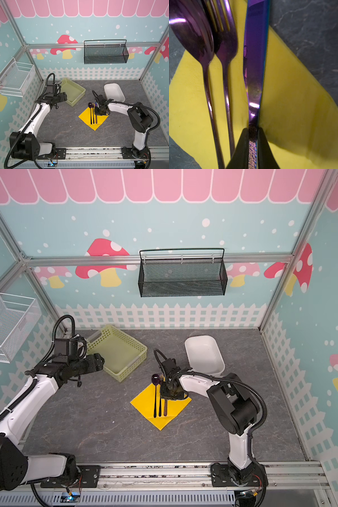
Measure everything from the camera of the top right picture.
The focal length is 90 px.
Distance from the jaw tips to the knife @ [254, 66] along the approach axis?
roughly 0.4 in
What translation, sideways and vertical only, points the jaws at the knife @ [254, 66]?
right by 0.1 in, up by 2.5 in
